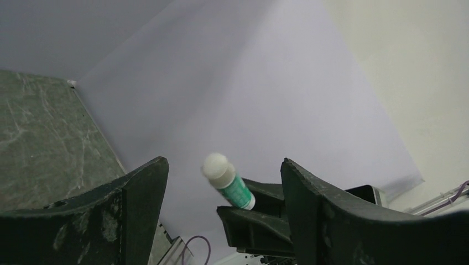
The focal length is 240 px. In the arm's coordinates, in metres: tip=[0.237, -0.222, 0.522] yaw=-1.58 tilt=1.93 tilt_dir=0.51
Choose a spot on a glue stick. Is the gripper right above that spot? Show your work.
Glue stick: at (219, 171)
Where the gripper would land: (224, 161)
Gap right in the picture ≈ 0.001 m
Gap up in the picture ≈ -0.006 m
Picture right, in the arm's axes = (cos(yaw), sin(yaw)) = (cos(-1.58), sin(-1.58)) = (-0.009, -1.000)
Picture up, in the arm's axes = (-sin(yaw), cos(yaw)) = (1.000, -0.009)
Move = gap right × picture right + gap up × picture up = 0.001 × (-0.009, -1.000) + (-0.006) × (1.000, -0.009) = (-0.006, -0.001) m
Target = tip + move = (0.237, -0.222) + (-0.006, -0.001) = (0.231, -0.223) m
Distance to move = √((-0.006)² + (-0.001)²) = 0.006 m
Lined up (within 0.02 m)? 0.006 < 0.02, so yes
